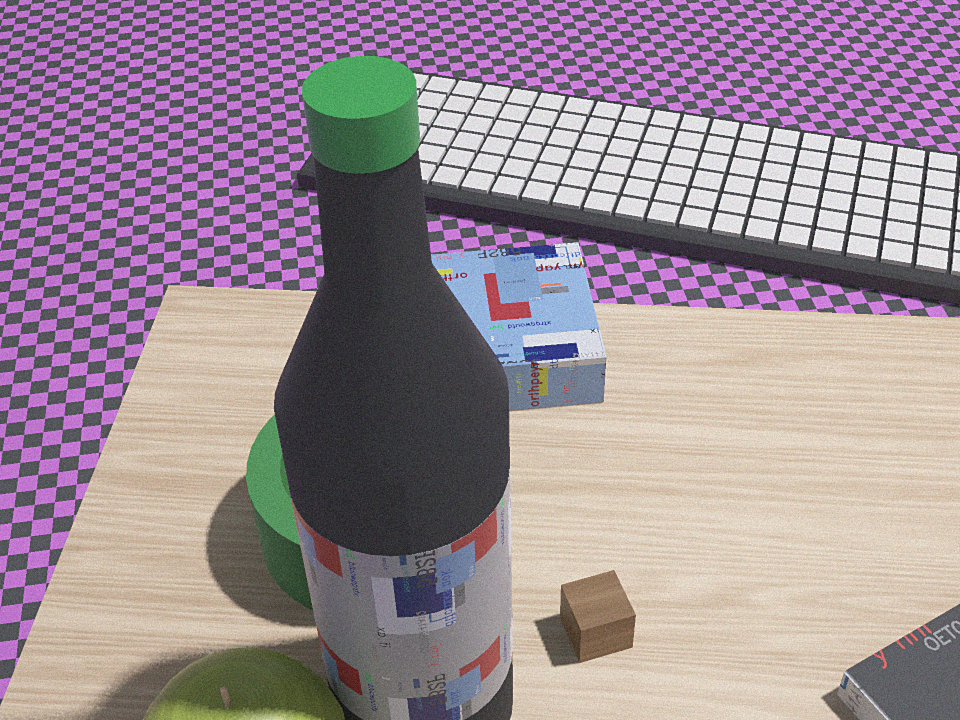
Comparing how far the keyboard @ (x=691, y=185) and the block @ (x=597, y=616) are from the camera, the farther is the keyboard.
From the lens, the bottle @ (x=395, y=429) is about 0.384 m away.
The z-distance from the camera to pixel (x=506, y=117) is 0.829 m.
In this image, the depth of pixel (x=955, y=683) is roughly 0.526 m.
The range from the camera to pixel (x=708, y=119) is 0.822 m.
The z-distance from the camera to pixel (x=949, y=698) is 0.521 m.
